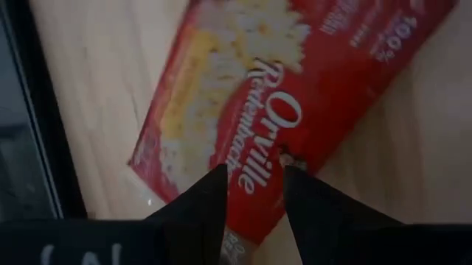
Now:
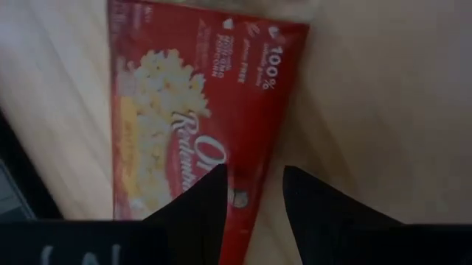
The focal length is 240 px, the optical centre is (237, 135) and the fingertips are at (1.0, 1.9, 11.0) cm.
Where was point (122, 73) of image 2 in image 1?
[208, 3]
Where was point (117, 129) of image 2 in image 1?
[178, 61]
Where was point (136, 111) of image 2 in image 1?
[210, 47]
